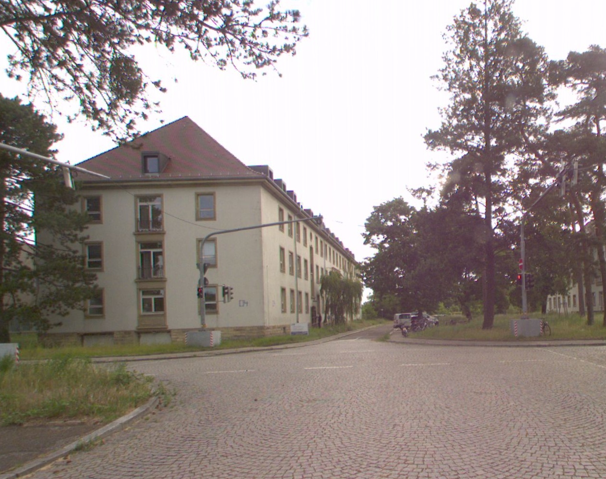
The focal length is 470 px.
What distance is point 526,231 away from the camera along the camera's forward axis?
24777mm

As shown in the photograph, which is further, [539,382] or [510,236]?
[510,236]

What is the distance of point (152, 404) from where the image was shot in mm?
9227

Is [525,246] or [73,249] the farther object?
[73,249]

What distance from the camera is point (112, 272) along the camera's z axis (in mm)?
39835

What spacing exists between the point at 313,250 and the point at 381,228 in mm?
13172

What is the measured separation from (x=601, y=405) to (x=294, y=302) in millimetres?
39694

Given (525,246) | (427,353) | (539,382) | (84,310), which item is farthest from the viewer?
(84,310)

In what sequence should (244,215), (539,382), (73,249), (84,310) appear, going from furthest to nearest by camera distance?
(73,249) → (244,215) → (84,310) → (539,382)

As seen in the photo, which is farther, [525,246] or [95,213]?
[95,213]

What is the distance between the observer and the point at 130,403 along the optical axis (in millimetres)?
8518

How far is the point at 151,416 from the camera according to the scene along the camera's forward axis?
8.38 meters

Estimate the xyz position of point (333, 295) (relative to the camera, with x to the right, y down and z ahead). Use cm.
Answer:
(369, 636, 5485)

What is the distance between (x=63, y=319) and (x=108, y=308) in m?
3.38

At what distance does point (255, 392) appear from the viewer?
10.2 meters

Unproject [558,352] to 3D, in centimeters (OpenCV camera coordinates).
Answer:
(886, 379, 1447)

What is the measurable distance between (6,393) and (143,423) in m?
4.03

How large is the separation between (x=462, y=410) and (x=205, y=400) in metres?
5.22

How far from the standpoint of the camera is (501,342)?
21.2m

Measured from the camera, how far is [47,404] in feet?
27.5

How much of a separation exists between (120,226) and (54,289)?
6645 millimetres

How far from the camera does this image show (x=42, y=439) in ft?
22.4

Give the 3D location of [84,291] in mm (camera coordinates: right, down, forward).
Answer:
(-13531, 3661, 35360)
